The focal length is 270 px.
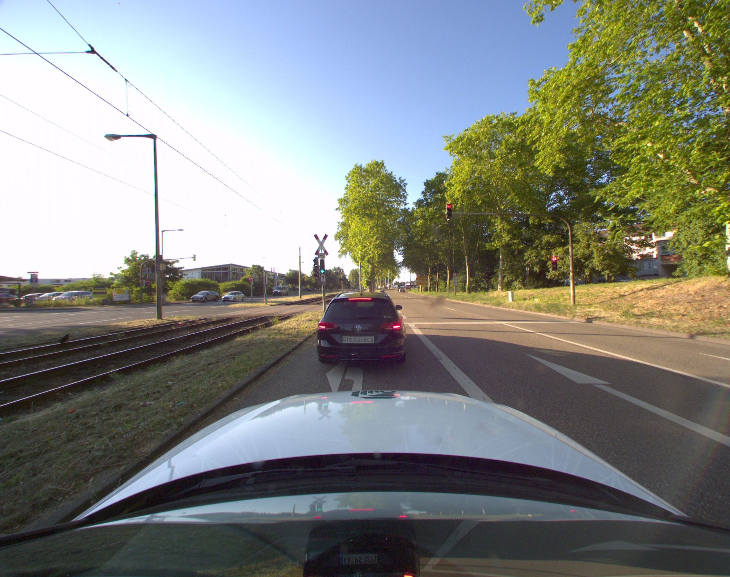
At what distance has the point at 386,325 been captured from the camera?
16.1 feet

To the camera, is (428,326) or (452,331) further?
(428,326)

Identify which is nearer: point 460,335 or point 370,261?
point 460,335

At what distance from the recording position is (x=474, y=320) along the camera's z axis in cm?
1240

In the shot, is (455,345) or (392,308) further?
(455,345)

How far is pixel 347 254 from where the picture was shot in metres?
65.3

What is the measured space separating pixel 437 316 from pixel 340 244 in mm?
49290

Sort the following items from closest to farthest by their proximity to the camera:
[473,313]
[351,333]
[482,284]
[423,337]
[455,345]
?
1. [351,333]
2. [455,345]
3. [423,337]
4. [473,313]
5. [482,284]

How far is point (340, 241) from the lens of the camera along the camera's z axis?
61803 millimetres

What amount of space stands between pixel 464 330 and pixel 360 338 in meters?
5.76

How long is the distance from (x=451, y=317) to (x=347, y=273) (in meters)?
16.3

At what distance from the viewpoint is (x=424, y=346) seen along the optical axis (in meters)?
7.02

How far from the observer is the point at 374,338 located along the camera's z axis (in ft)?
15.9

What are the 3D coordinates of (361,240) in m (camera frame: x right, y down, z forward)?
(-1.26, -6.76, 40.41)

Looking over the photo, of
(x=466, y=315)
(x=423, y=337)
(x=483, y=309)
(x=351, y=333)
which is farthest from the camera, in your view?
(x=483, y=309)

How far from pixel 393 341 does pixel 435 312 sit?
1236 cm

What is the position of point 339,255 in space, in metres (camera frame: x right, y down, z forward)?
(-7.18, -7.28, 63.28)

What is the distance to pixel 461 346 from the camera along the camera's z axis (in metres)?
6.96

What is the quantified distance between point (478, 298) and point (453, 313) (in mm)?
12301

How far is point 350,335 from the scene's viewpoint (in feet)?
16.2

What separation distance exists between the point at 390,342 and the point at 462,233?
39411mm

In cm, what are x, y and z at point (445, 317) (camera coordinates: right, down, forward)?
(377, 152, 1370)

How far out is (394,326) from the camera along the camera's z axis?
16.4 ft
